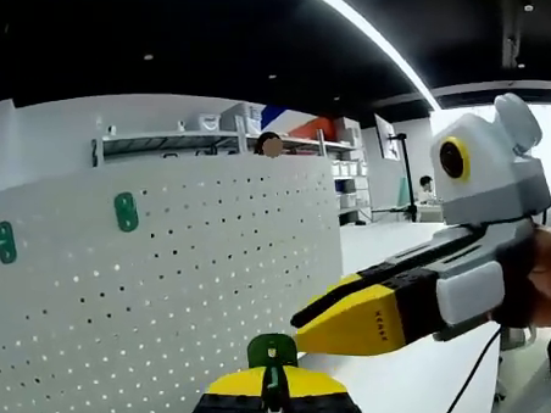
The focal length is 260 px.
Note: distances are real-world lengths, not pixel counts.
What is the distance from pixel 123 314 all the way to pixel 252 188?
249 millimetres

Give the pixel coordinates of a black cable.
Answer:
(457,398)

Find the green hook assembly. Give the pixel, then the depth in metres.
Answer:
(272, 356), 0.110 metres

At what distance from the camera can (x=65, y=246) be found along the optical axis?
20.6cm

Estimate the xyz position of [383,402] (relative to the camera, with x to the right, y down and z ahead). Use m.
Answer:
(0.160, 0.273, 0.266)

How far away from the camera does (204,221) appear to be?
32.5cm

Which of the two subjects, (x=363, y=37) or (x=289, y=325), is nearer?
(x=289, y=325)

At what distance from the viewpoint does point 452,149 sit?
124 mm

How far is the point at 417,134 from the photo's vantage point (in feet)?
16.407

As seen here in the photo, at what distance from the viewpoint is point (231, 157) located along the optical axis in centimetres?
36.1

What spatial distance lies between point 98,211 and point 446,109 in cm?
629.9

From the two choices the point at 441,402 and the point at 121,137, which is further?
the point at 121,137

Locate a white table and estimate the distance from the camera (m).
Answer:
(415, 377), 0.302 m

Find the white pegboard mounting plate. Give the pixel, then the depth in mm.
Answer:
[122,310], 241 mm

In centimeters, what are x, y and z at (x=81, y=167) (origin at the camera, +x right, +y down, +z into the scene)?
(-197.2, -48.6, 208.6)

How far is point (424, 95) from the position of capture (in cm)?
369.3

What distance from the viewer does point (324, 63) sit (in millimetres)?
3142

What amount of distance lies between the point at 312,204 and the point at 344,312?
0.378 metres

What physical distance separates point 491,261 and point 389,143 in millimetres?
2198

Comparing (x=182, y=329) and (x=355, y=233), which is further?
(x=355, y=233)

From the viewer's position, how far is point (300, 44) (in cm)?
261.7
